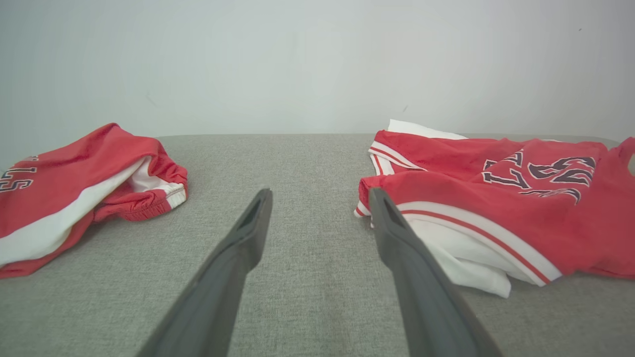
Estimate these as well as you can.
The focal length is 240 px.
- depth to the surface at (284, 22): 47cm
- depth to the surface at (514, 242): 17cm
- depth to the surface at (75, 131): 55cm
